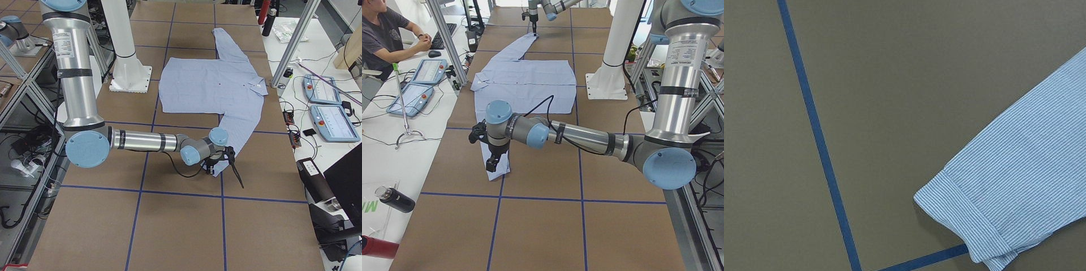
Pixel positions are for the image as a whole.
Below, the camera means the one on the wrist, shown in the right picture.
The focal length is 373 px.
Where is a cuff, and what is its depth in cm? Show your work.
Location: (971, 220)
Edges: (926, 183), (1000, 261)
Size in the image = sqrt((1000 - 926)^2 + (261 - 183)^2) = 108 px
Real size ≈ 10.7 cm
Distance from the camera = focal length * real size / size in the image = 373 * 10.7 / 108 = 37.0 cm
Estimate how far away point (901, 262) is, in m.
0.388
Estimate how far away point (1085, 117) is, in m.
0.395
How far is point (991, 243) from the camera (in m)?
0.369
